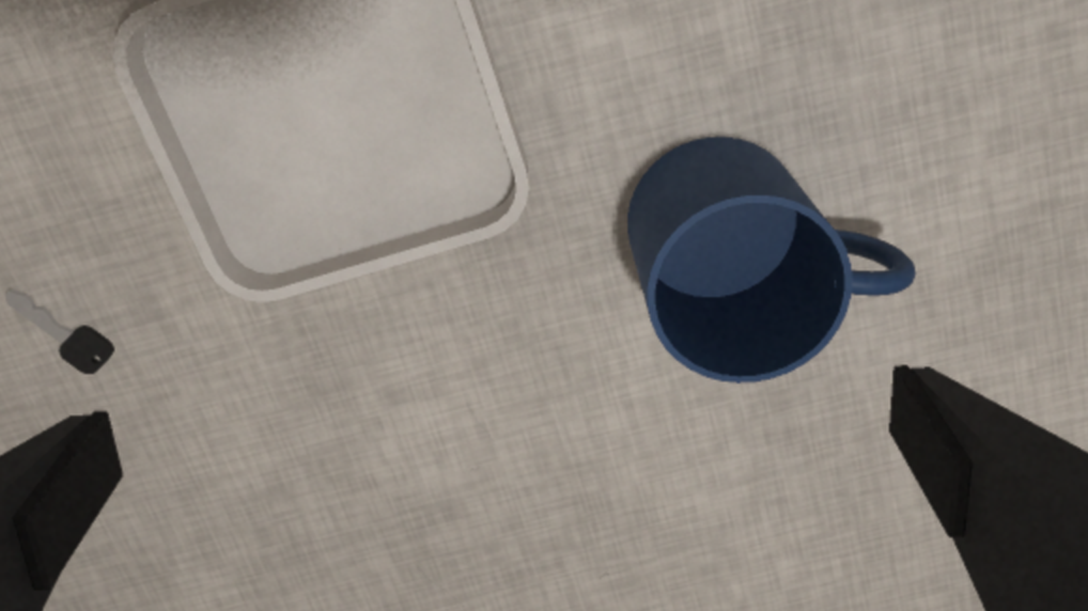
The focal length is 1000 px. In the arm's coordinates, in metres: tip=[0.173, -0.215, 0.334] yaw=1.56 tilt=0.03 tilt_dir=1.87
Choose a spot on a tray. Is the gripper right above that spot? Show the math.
Tray: at (326, 113)
Where the gripper would land: (514, 21)
Offset right in the picture ≈ -0.084 m
Offset up in the picture ≈ -0.034 m
Picture right, in the arm's axes = (cos(yaw), sin(yaw)) = (cos(1.56), sin(1.56)) = (0.011, 1.000)
Picture up, in the arm's axes = (-sin(yaw), cos(yaw)) = (-1.000, 0.011)
Move = offset right × picture right + offset up × picture up = -0.084 × (0.011, 1.000) + (-0.034) × (-1.000, 0.011) = (0.033, -0.084) m
Goal = tip + move = (0.173, -0.215) + (0.033, -0.084) = (0.206, -0.299) m
Distance to move = √(0.033² + (-0.084)²) = 0.090 m
Lined up (within 0.02 m)? 0.090 ≥ 0.02, so no
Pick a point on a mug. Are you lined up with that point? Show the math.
Mug: at (745, 262)
Where the gripper would land: (514, 21)
Offset right in the picture ≈ 0.098 m
Offset up in the picture ≈ -0.117 m
Picture right, in the arm's axes = (cos(yaw), sin(yaw)) = (cos(1.56), sin(1.56)) = (0.011, 1.000)
Picture up, in the arm's axes = (-sin(yaw), cos(yaw)) = (-1.000, 0.011)
Move = offset right × picture right + offset up × picture up = 0.098 × (0.011, 1.000) + (-0.117) × (-1.000, 0.011) = (0.118, 0.097) m
Goal = tip + move = (0.173, -0.215) + (0.118, 0.097) = (0.291, -0.118) m
Distance to move = √(0.118² + 0.097²) = 0.153 m
Lined up (within 0.02 m)? 0.153 ≥ 0.02, so no
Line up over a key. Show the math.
Key: at (70, 341)
Where the gripper would land: (514, 21)
Offset right in the picture ≈ -0.213 m
Offset up in the picture ≈ -0.133 m
Picture right, in the arm's axes = (cos(yaw), sin(yaw)) = (cos(1.56), sin(1.56)) = (0.011, 1.000)
Picture up, in the arm's axes = (-sin(yaw), cos(yaw)) = (-1.000, 0.011)
Move = offset right × picture right + offset up × picture up = -0.213 × (0.011, 1.000) + (-0.133) × (-1.000, 0.011) = (0.131, -0.214) m
Goal = tip + move = (0.173, -0.215) + (0.131, -0.214) = (0.304, -0.429) m
Distance to move = √(0.131² + (-0.214)²) = 0.251 m
Lined up before moving (within 0.02 m)? 0.251 ≥ 0.02, so no
